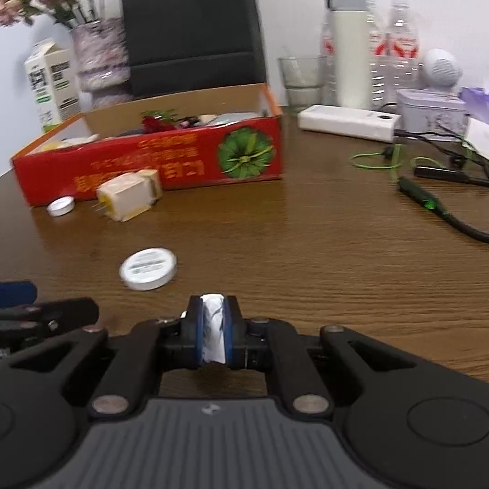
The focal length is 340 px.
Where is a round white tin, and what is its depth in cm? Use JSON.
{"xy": [148, 269], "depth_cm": 25.0}
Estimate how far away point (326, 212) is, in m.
0.297
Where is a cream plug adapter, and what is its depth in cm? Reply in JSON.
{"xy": [129, 196], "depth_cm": 32.8}
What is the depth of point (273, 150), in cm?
34.3
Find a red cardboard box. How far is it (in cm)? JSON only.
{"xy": [147, 163], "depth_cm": 35.9}
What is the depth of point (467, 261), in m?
0.210
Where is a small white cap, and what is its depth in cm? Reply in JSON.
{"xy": [61, 206], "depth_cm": 37.0}
